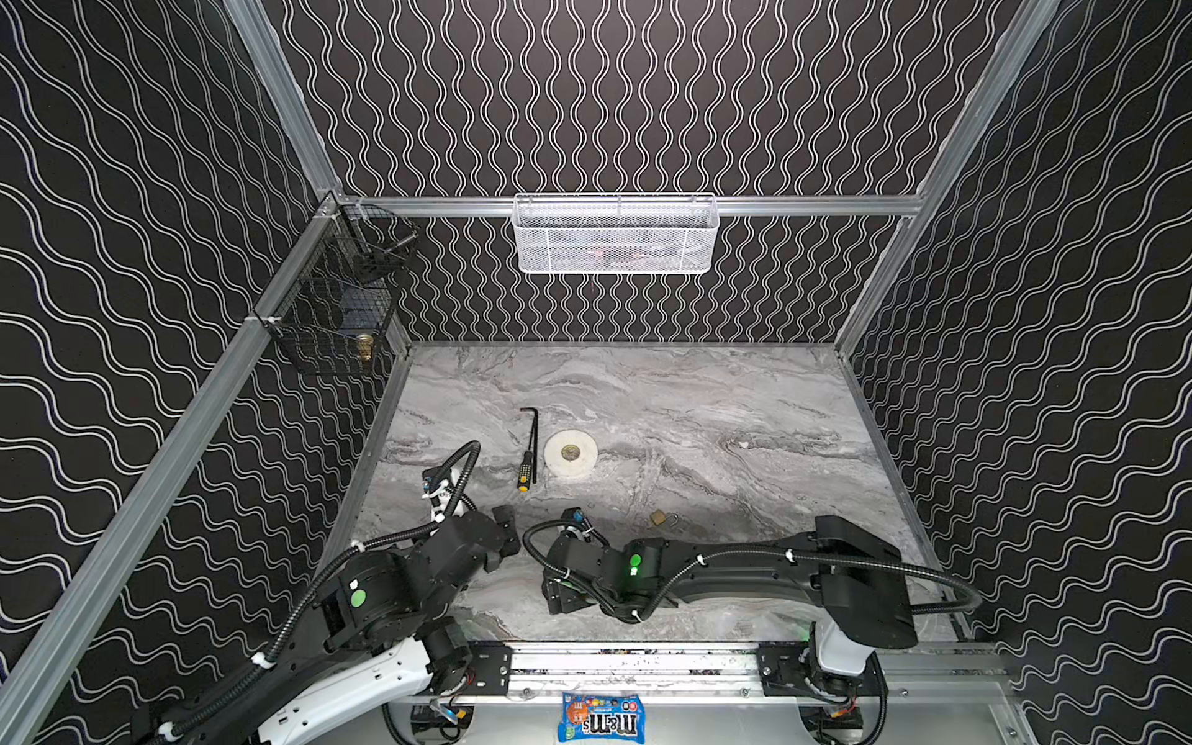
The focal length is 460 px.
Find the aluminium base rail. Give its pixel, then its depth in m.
(558, 668), 0.771 m
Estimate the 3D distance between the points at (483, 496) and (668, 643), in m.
0.447
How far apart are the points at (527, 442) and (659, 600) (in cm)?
57.2
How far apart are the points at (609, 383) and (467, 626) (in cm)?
60.1
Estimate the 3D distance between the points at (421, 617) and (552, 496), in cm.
48.6
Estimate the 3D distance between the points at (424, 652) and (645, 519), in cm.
45.1
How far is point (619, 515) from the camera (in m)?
0.937
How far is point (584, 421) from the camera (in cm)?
107.4
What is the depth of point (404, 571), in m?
0.502
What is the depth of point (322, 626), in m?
0.443
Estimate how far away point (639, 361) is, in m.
1.193
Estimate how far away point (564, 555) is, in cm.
59.5
